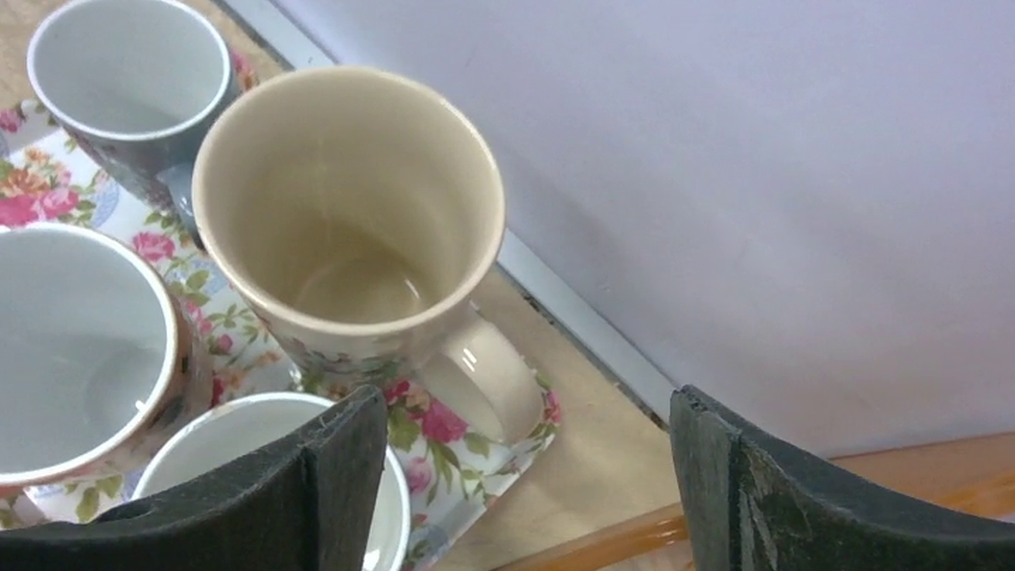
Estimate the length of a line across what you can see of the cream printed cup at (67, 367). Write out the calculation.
True size ≈ 7.9 cm
Edge pixels: (67, 226), (67, 478)
Size in the image = 478 - 226 = 252 px
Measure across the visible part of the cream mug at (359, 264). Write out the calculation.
True size ≈ 7.8 cm
Edge pixels: (234, 287), (503, 238)
Size in the image = √((503 - 234)² + (287 - 238)²) = 273 px
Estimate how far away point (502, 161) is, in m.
0.334
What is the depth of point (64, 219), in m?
0.294
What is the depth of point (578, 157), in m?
0.291
